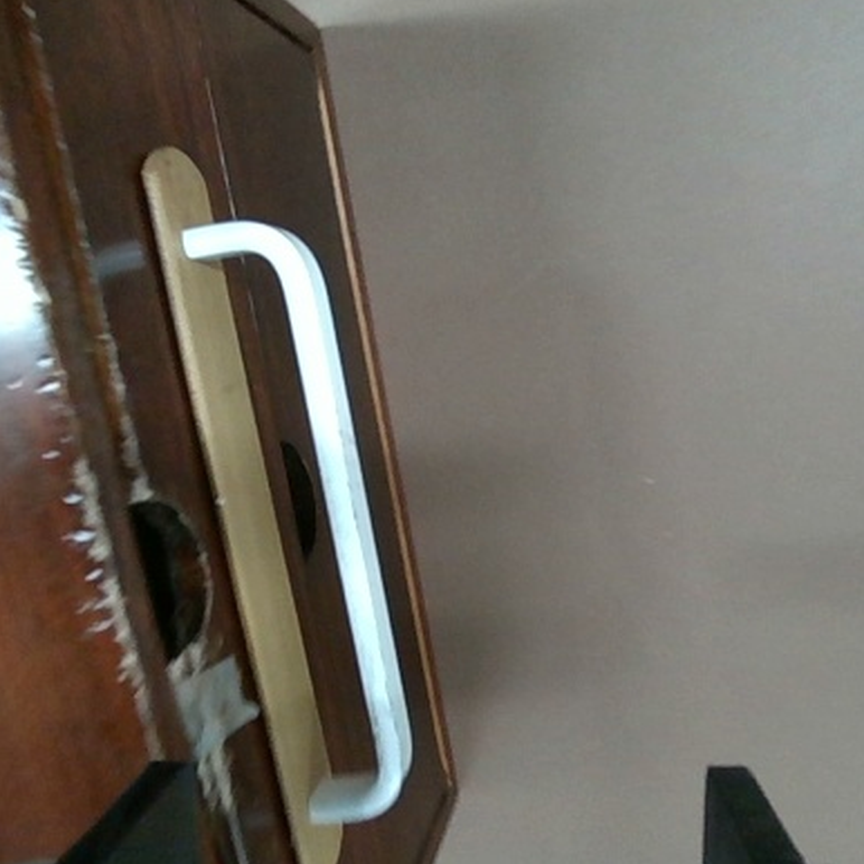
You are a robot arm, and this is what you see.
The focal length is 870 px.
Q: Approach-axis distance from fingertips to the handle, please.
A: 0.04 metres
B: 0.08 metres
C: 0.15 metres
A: B
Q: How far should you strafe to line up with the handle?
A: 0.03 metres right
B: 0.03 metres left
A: B
